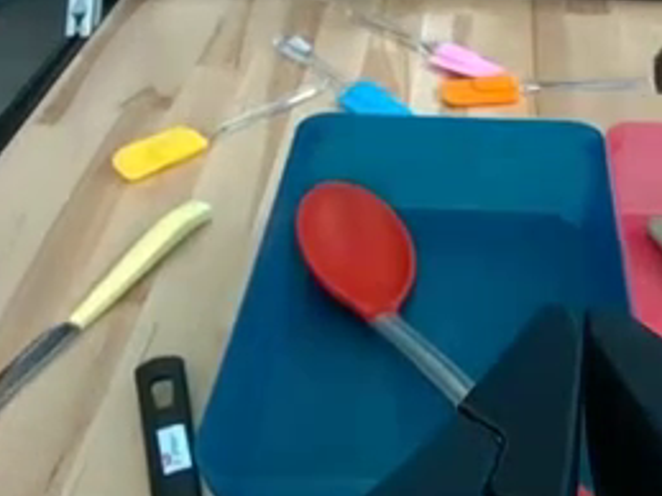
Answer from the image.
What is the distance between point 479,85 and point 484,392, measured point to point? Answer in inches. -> Estimated: 22.9 inches.
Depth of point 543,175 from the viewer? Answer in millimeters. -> 510 millimeters or so.
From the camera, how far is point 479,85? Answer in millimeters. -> Around 634 millimeters.
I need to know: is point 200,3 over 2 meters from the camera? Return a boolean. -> false
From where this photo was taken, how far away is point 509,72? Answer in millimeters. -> Depth: 647 millimeters.
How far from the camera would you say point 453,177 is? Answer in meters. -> Depth: 0.523 meters.
